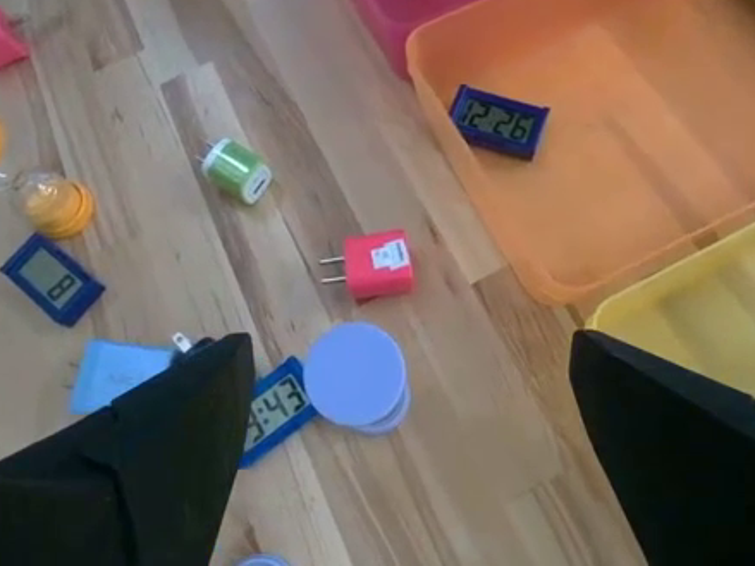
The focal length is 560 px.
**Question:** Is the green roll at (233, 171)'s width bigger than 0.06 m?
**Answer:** no

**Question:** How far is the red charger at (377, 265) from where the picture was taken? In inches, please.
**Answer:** about 12.7 in

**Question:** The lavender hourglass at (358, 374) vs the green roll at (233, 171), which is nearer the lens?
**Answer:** the lavender hourglass

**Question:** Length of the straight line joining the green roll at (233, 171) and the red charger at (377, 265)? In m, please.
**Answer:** about 0.117 m

